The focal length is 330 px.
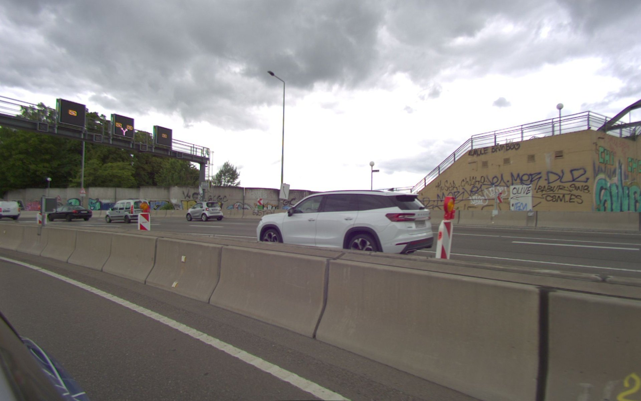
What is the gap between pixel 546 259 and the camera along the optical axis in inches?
303

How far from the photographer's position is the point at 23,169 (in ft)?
160

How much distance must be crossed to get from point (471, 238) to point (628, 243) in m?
7.66

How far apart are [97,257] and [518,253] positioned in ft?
33.8

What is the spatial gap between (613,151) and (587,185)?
2.76 meters

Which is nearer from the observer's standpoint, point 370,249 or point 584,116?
point 370,249

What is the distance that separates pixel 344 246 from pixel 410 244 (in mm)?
1554

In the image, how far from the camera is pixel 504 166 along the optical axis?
19.0 metres

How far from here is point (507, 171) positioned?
61.9ft

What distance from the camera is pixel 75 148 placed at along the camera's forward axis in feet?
175

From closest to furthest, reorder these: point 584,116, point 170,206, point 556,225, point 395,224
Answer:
point 395,224, point 556,225, point 584,116, point 170,206

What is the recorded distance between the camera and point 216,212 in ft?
82.5

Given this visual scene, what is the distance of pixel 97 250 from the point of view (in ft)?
25.3

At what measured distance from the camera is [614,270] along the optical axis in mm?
6311

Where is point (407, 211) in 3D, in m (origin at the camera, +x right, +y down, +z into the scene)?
(1.76, 0.23, 6.39)

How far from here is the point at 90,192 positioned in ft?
149

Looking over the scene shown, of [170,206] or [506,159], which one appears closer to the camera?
[506,159]

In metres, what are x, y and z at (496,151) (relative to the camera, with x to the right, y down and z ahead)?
(10.56, -2.71, 19.43)

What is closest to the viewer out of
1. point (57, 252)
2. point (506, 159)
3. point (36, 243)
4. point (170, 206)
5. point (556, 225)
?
point (57, 252)

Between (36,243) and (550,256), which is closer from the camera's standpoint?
(550,256)

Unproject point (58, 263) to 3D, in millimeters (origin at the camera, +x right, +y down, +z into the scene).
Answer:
(-6540, 1582, 8465)

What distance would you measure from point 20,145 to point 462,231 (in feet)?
207

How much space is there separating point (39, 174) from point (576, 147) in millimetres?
62026
